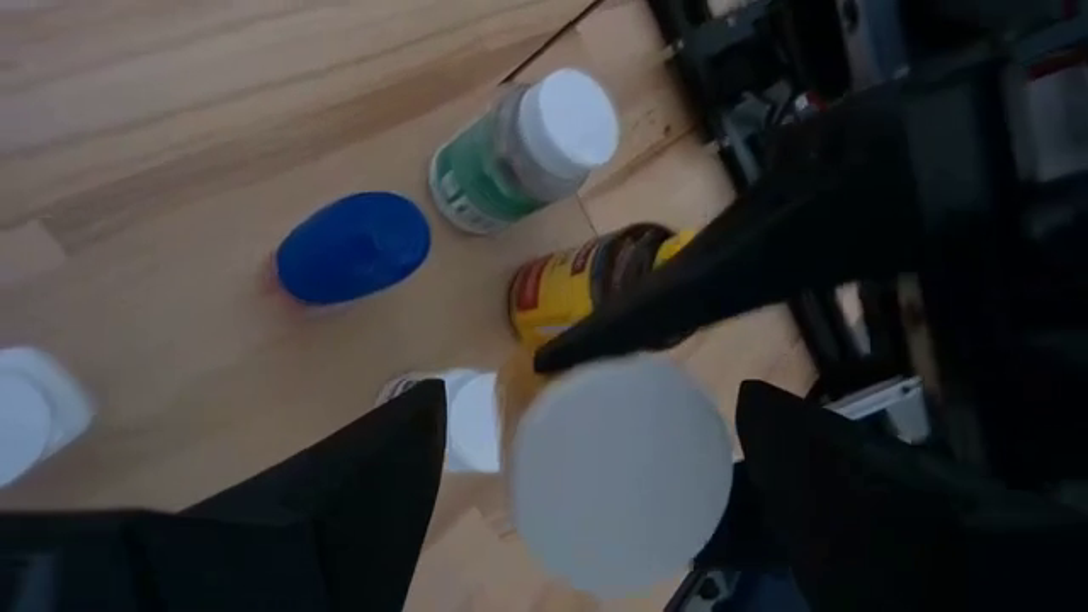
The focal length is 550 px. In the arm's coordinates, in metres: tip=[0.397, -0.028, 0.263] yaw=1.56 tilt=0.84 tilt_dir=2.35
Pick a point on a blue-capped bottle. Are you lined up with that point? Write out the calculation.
Blue-capped bottle: at (352, 247)
Spot straight below the gripper: (598, 407)
Gap right in the image ~ -0.010 m
Gap up in the image ~ 0.065 m
Image right, in the arm's axes = (cos(yaw), sin(yaw)) = (cos(1.56), sin(1.56)) = (0.011, 1.000)
Image up, in the arm's axes = (-sin(yaw), cos(yaw)) = (-1.000, 0.011)
Move = gap right * image right + gap up * image up = -0.010 * (0.011, 1.000) + 0.065 * (-1.000, 0.011) = (-0.065, -0.009) m
Goal = tip + move = (0.397, -0.028) + (-0.065, -0.009) = (0.332, -0.037) m
Length of the move = sqrt((-0.065)**2 + (-0.009)**2) = 0.066 m
Lined up (within 0.02 m)? 0.066 >= 0.02, so no
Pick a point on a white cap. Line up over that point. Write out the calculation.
White cap: at (621, 476)
Spot straight below the gripper: (598, 407)
Gap right in the image ~ 0.001 m
Gap up in the image ~ -0.013 m
Image right, in the arm's axes = (cos(yaw), sin(yaw)) = (cos(1.56), sin(1.56)) = (0.011, 1.000)
Image up, in the arm's axes = (-sin(yaw), cos(yaw)) = (-1.000, 0.011)
Move = gap right * image right + gap up * image up = 0.001 * (0.011, 1.000) + (-0.013) * (-1.000, 0.011) = (0.013, 0.001) m
Goal = tip + move = (0.397, -0.028) + (0.013, 0.001) = (0.410, -0.027) m
Length of the move = sqrt(0.013**2 + 0.001**2) = 0.013 m
Lined up before the move (within 0.02 m)? 0.013 < 0.02, so yes
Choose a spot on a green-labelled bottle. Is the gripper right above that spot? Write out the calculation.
Green-labelled bottle: at (529, 143)
Spot straight below the gripper: (598, 407)
Gap right in the image ~ 0.064 m (measured parallel to the ground, though from here the point appears left of the landing spot)
Gap up in the image ~ 0.127 m
Image right, in the arm's axes = (cos(yaw), sin(yaw)) = (cos(1.56), sin(1.56)) = (0.011, 1.000)
Image up, in the arm's axes = (-sin(yaw), cos(yaw)) = (-1.000, 0.011)
Move = gap right * image right + gap up * image up = 0.064 * (0.011, 1.000) + 0.127 * (-1.000, 0.011) = (-0.126, 0.065) m
Goal = tip + move = (0.397, -0.028) + (-0.126, 0.065) = (0.271, 0.037) m
Length of the move = sqrt((-0.126)**2 + 0.065**2) = 0.142 m
Lined up (within 0.02 m)? 0.142 >= 0.02, so no
